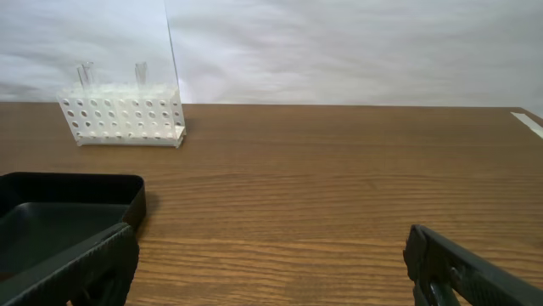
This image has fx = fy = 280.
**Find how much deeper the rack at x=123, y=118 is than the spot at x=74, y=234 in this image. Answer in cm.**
approx. 13.5 centimetres

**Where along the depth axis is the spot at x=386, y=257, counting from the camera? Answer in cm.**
approx. 29.4 centimetres

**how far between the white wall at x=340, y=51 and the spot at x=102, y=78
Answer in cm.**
approx. 51.1 centimetres

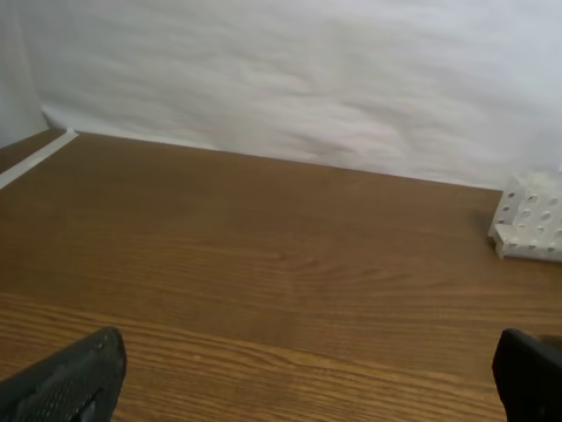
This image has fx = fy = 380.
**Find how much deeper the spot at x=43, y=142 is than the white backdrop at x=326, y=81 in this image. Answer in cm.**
approx. 9.7 centimetres

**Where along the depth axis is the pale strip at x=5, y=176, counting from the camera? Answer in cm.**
approx. 55.3 centimetres

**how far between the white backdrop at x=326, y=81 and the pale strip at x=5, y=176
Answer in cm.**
approx. 47.6 centimetres

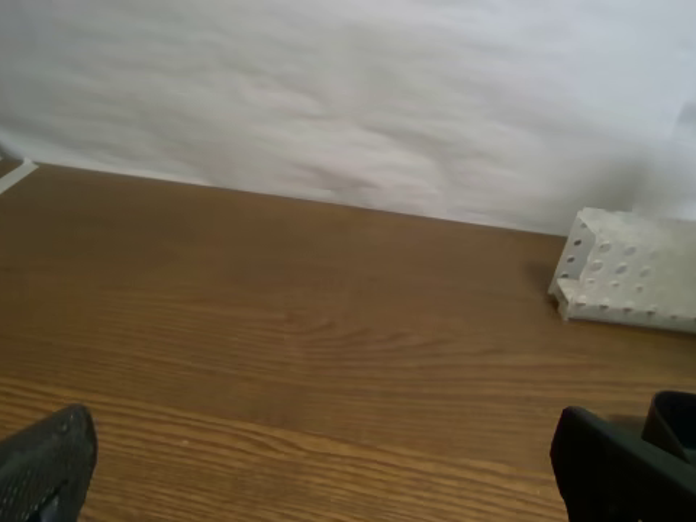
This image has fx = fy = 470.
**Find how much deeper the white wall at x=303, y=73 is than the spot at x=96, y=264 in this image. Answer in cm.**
approx. 11.0 centimetres

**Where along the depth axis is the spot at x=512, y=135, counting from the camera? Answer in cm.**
approx. 57.5 centimetres

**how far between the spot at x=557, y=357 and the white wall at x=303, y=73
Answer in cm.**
approx. 41.4 centimetres

